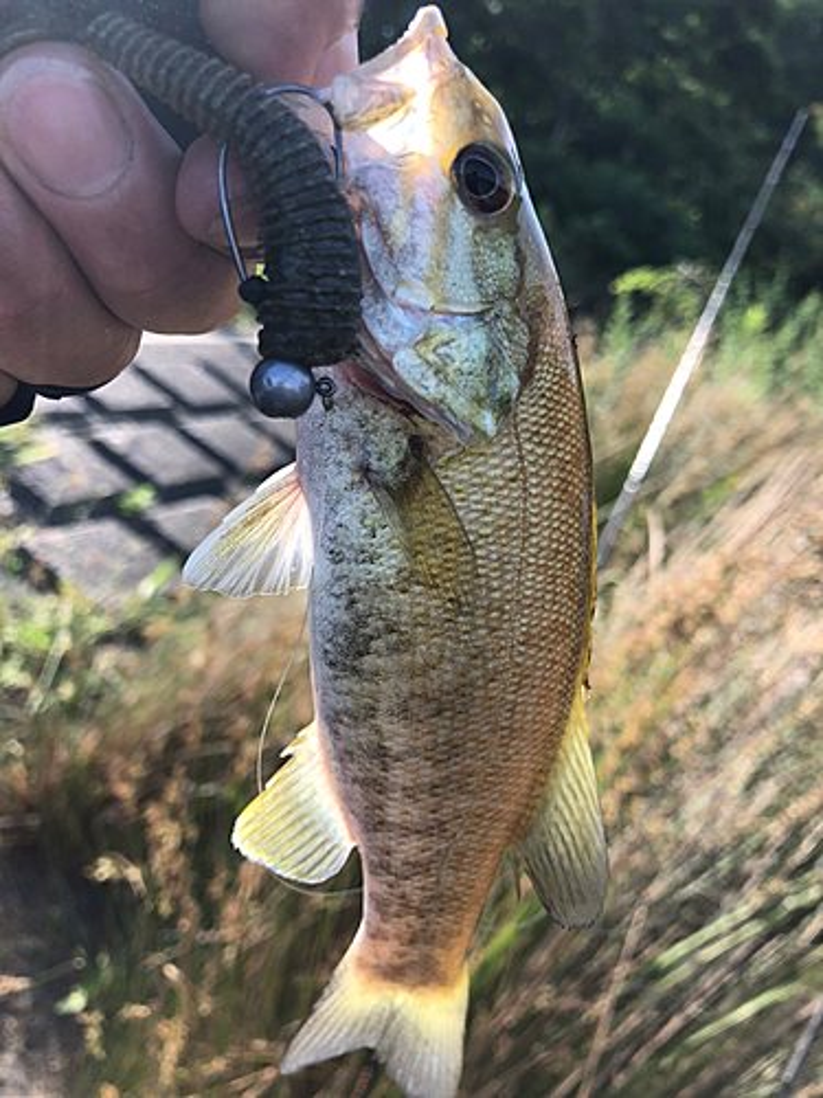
* **straight-line distance the fishing hook at (279, 374) to the surface at (321, 769):** 7.5 centimetres
* **range delta the surface at (321, 769) minus the surface at (75, 117):** 4.1 centimetres
* **the fishing hook at (279, 374) distance from viewpoint:** 12.4 centimetres
